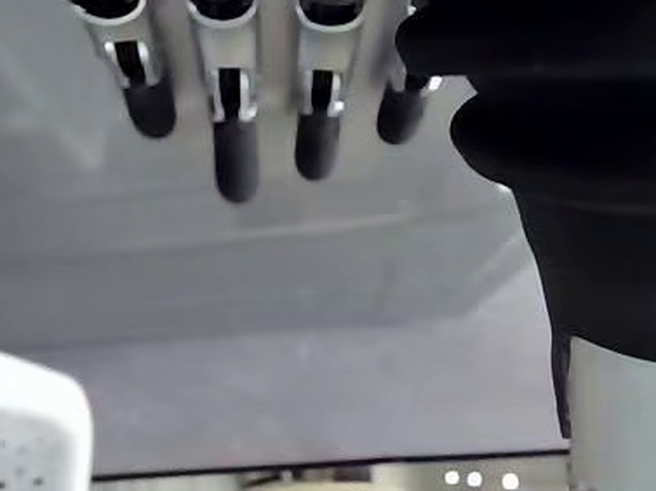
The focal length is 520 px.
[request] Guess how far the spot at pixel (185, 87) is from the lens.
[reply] About 6.0 in from the camera.
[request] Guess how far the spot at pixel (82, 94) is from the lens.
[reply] About 6.2 in from the camera.
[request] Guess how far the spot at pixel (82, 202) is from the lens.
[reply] About 8.3 in from the camera.
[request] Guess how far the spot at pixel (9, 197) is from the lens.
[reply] About 8.3 in from the camera.
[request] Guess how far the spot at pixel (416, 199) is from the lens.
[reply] About 9.3 in from the camera.
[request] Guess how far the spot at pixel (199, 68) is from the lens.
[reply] About 5.3 in from the camera.
